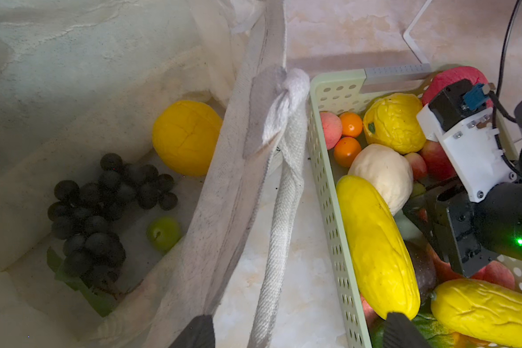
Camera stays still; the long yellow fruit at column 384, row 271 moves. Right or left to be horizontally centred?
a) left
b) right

a

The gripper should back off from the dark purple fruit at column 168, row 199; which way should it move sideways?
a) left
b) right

b

